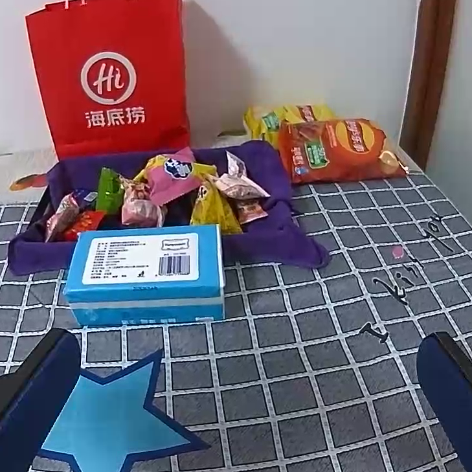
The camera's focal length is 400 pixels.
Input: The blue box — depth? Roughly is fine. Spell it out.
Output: three hundred sixty-four millimetres
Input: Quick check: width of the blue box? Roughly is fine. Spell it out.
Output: ninety-seven millimetres
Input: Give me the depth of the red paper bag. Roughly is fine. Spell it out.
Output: five hundred ten millimetres
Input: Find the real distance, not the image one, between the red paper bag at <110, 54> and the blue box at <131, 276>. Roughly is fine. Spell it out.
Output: three hundred thirty-four millimetres
